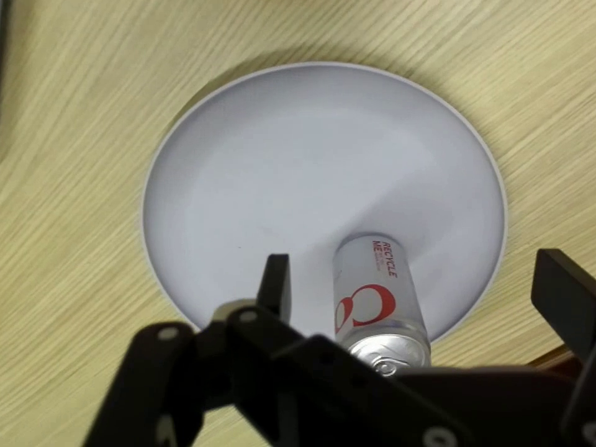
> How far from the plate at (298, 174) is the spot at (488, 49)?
My estimate is 0.146 m.
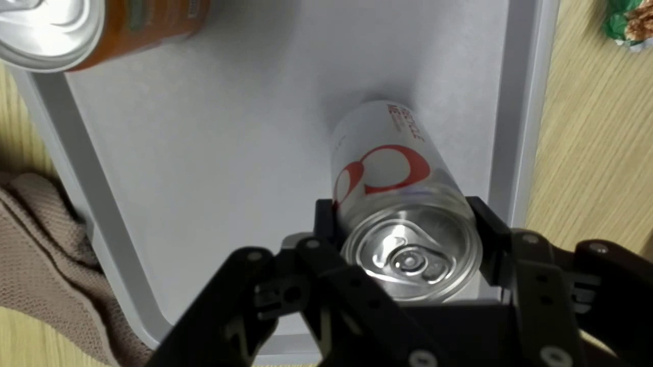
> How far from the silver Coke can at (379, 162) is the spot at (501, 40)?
My estimate is 0.121 m.
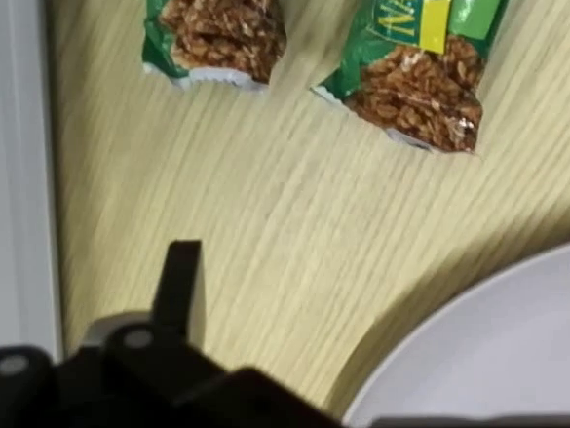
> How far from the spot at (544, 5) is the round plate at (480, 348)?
My estimate is 0.127 m.
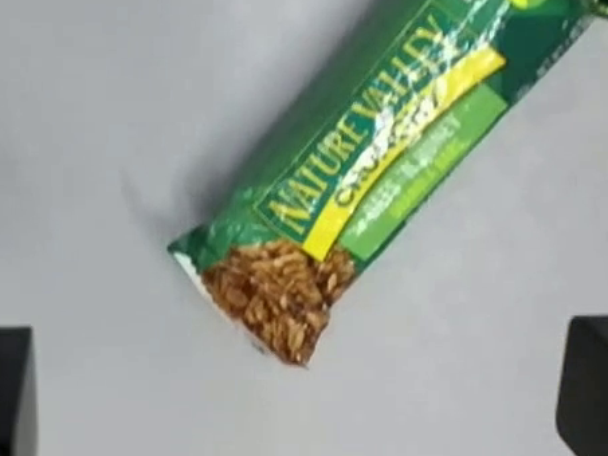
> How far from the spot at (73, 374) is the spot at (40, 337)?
My estimate is 0.016 m.
